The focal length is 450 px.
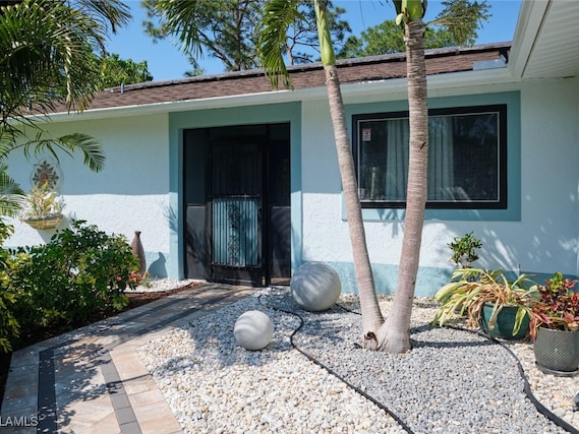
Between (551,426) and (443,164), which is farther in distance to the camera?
(443,164)

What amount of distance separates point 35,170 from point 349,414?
9.09 meters

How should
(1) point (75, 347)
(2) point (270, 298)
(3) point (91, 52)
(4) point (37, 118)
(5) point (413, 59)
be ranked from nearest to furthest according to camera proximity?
(5) point (413, 59), (1) point (75, 347), (3) point (91, 52), (2) point (270, 298), (4) point (37, 118)

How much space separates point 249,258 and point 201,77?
4.01m

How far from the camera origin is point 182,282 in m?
8.47

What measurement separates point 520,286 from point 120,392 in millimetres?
4681

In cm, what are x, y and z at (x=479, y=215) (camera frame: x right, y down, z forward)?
(272, -1, 637)

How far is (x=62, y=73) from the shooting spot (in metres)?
5.79

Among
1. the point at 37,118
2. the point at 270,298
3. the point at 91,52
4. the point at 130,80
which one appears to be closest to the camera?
the point at 91,52

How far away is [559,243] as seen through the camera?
6.01m

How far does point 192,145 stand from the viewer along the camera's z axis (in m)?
8.54

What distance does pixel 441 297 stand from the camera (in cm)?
533

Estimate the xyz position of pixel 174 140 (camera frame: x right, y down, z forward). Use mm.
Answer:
(-2129, -1414, 8327)

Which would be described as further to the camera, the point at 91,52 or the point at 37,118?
the point at 37,118

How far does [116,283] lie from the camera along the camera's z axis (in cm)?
616

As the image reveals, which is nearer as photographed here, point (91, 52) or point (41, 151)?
point (91, 52)

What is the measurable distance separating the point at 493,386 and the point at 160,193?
22.0 ft

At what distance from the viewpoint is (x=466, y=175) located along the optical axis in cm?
648

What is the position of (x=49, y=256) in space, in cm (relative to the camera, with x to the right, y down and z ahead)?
(-279, 46, 524)

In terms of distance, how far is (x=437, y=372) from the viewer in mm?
3909

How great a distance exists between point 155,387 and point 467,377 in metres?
2.65

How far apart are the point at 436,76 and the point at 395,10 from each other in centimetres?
171

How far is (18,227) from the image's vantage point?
9.91 metres
